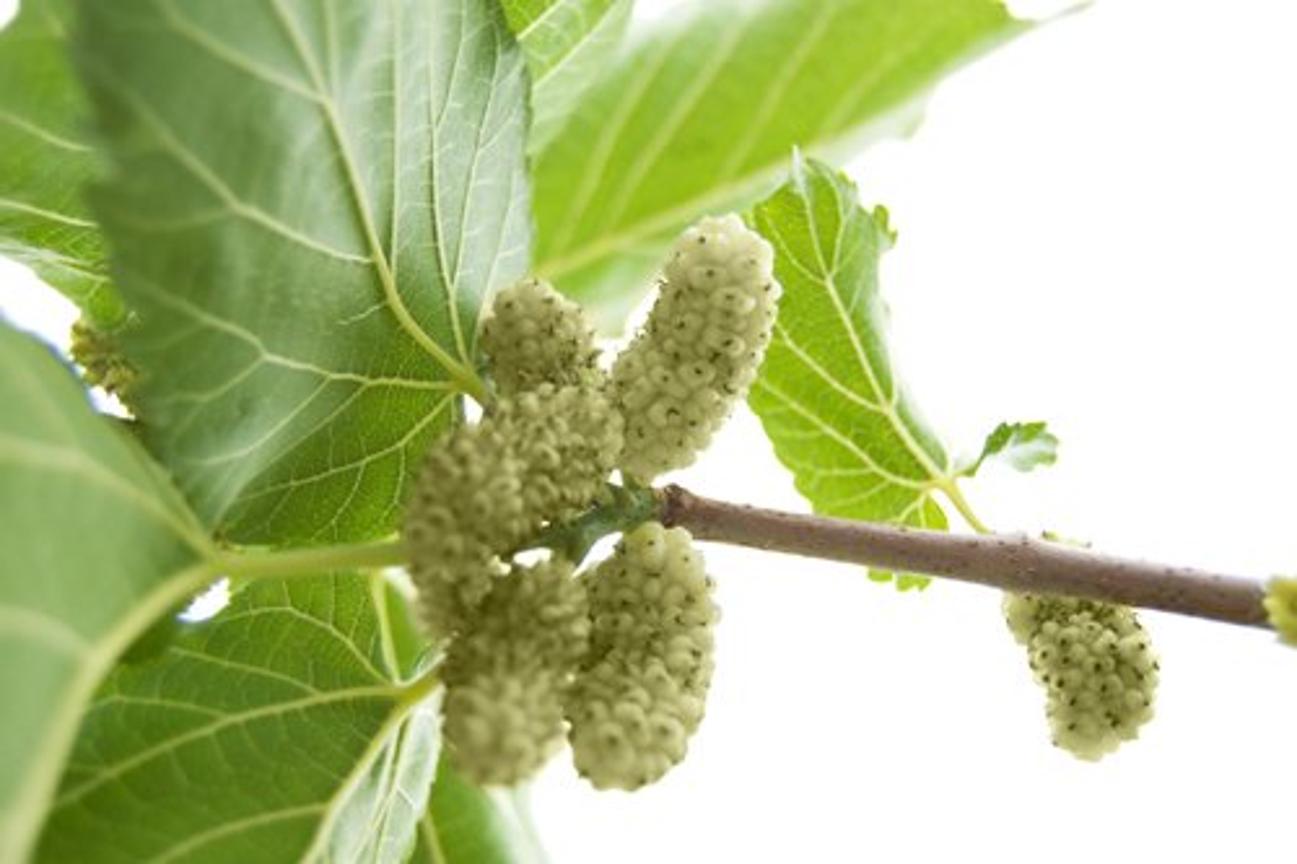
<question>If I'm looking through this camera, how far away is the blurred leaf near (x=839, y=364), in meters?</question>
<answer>It's roughly 0.279 meters from the lens.</answer>
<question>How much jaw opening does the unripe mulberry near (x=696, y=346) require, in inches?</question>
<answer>roughly 0.4 inches</answer>
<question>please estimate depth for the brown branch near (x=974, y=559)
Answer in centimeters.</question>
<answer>The depth is 24.9 centimeters.</answer>
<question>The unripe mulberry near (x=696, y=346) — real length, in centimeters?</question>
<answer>2.4 centimeters, roughly.</answer>
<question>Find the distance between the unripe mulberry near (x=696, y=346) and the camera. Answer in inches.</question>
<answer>I'd say 9.2 inches.</answer>
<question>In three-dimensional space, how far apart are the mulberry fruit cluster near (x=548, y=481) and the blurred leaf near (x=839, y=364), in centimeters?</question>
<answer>roughly 6.6 centimeters</answer>
